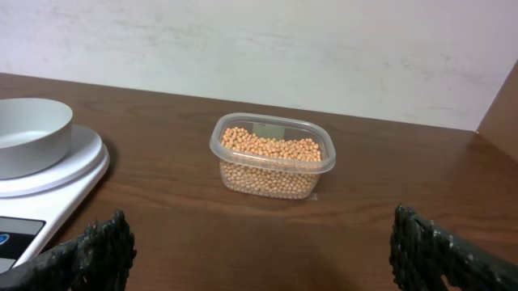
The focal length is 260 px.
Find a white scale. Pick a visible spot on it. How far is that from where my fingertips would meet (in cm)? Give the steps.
Where the fingertips would meet: at (255, 240), depth ≈ 9.5 cm
White scale: at (42, 196), depth ≈ 27.8 cm
Forward = object depth − fingertip depth = 27.8 − 9.5 = 18.3 cm
Right of the fingertips ≈ -22.8 cm
Down from the fingertips ≈ 2.1 cm
Total distance = √(forward² + right² + down²) = √(18.3² + (-22.8)² + 2.1²) = 29.3 cm
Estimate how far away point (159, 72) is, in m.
0.578
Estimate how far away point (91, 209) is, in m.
0.300
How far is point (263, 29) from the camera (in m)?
0.534
